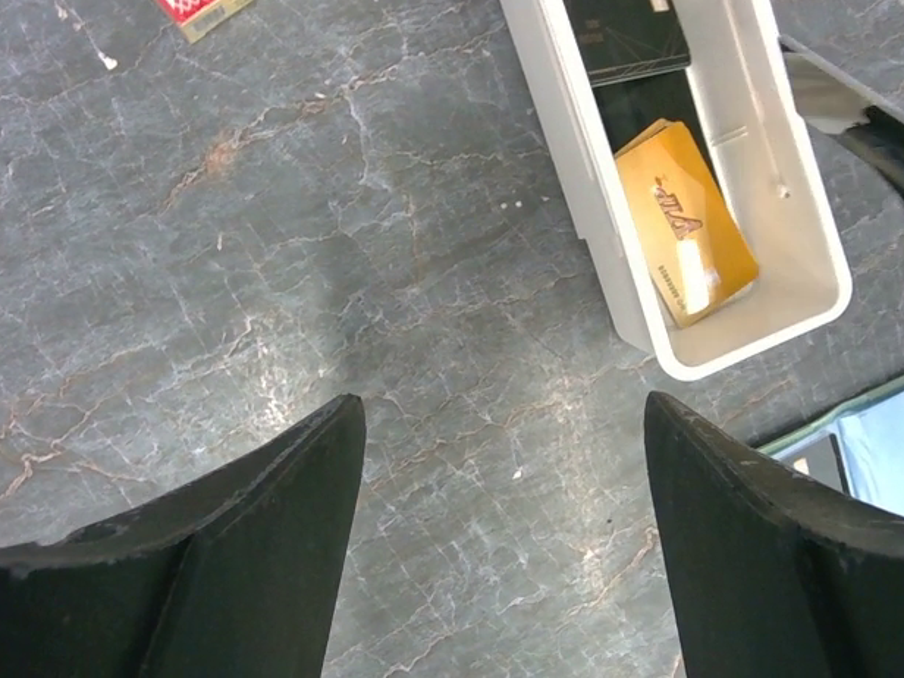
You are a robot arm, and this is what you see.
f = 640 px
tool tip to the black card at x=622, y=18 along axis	21 centimetres
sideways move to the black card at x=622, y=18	Right: 5 centimetres
